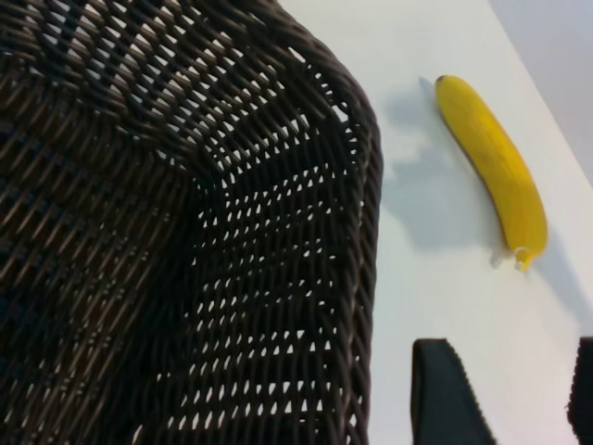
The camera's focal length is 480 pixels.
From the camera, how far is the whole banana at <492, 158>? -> Estimated at 43.4 cm.
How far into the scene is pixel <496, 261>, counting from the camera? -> I'd estimate 43.0 cm.
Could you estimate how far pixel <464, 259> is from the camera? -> Roughly 40.2 cm from the viewpoint.
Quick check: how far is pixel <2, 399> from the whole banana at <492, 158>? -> Straight line: 39.8 cm.
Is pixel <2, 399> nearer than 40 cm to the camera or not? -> Yes.
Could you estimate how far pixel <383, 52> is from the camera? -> About 42.5 cm.
